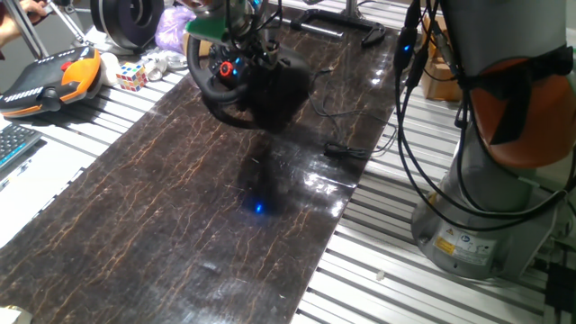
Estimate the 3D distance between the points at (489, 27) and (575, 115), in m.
0.137
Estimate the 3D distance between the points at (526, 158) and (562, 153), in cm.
3.7
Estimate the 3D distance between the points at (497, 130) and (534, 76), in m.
0.072
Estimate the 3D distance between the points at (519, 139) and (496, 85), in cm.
6.8
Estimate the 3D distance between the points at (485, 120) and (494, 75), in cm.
5.5
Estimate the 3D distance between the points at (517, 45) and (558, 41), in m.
0.039
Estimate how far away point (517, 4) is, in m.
0.430
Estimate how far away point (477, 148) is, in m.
0.531
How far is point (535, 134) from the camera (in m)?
0.466
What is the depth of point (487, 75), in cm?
47.4
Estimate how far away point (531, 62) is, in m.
0.445
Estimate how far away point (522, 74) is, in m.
0.452
